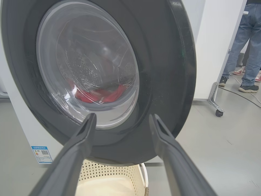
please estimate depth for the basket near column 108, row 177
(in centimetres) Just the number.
53.5

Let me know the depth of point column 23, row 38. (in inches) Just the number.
12.1

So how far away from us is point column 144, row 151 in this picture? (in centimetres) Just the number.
26.9

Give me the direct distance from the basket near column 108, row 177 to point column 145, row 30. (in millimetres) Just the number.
560

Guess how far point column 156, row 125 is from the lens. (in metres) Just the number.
0.091

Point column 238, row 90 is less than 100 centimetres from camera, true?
Nope.

